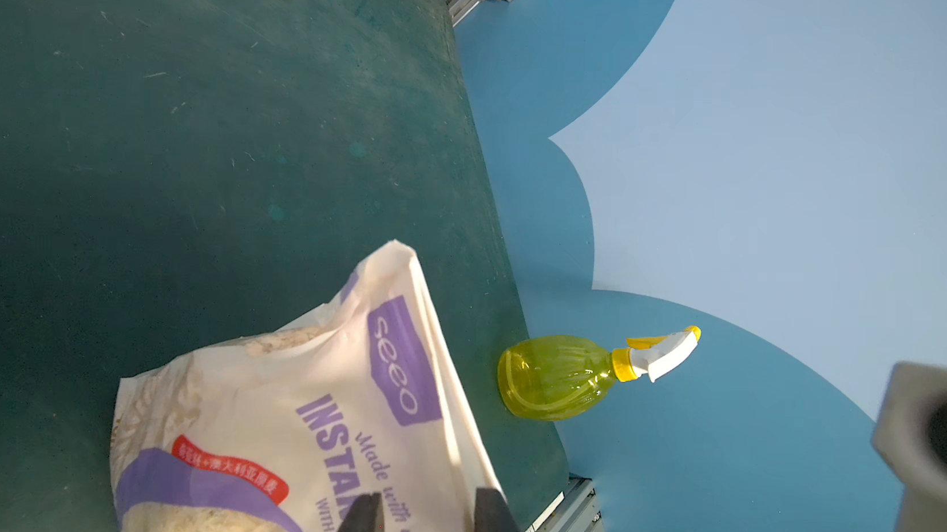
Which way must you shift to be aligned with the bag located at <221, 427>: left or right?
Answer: Left.
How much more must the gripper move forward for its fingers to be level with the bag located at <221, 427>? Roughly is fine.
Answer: About 3 cm.
